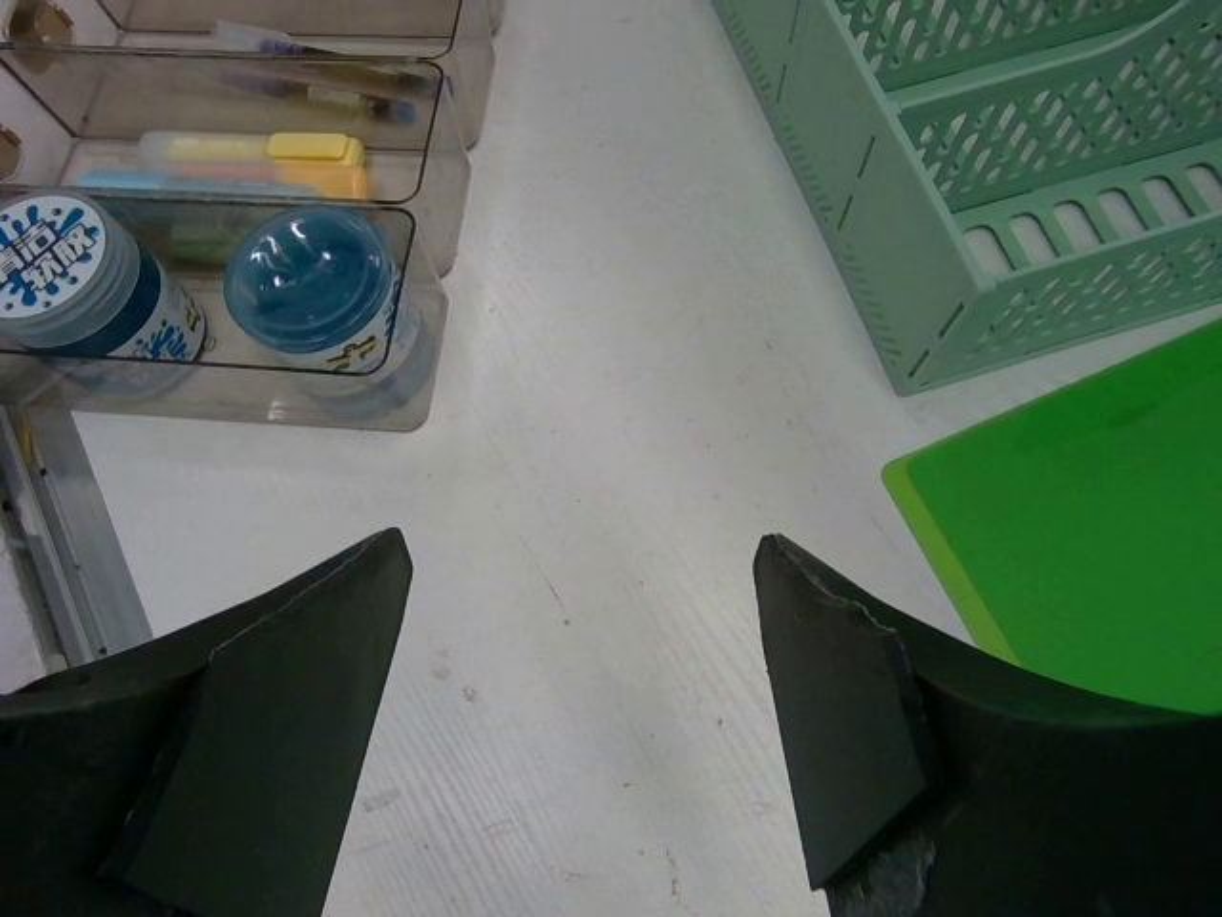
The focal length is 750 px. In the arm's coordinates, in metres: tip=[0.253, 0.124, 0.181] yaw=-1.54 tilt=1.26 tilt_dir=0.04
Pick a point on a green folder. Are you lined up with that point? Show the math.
Green folder: pixel (1066, 516)
Spot straight below the gripper: (604, 660)
Error right in the picture ≈ 0.196 m
Error up in the picture ≈ 0.061 m
Picture right, in the arm's axes = (cos(yaw), sin(yaw)) = (cos(-1.54), sin(-1.54)) = (0.031, -1.000)
Picture up, in the arm's axes = (-sin(yaw), cos(yaw)) = (1.000, 0.031)
Move = error right × picture right + error up × picture up = 0.196 × (0.031, -1.000) + 0.061 × (1.000, 0.031) = (0.067, -0.194) m
New position = tip + move = (0.253, 0.124) + (0.067, -0.194) = (0.320, -0.070) m
Length of the move = √(0.067² + (-0.194)²) = 0.205 m
Lined up (within 0.02 m)? 0.205 ≥ 0.02, so no
